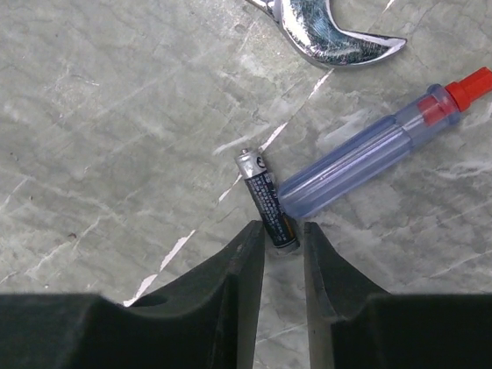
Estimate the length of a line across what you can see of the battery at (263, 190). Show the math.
Actual size ≈ 4.5 cm
Edges: (244, 148), (291, 252)
Size in the image = sqrt((291 - 244)^2 + (252 - 148)^2) = 114 px
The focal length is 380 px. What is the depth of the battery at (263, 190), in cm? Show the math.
Depth = focal length * actual size / size in the image = 380 * 4.5 / 114 = 15.0 cm
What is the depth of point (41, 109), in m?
0.15
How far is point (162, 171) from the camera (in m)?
0.15
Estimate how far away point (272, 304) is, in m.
0.16
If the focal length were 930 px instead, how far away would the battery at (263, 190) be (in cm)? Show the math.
Depth = focal length * actual size / size in the image = 930 * 4.5 / 114 = 36.7 cm
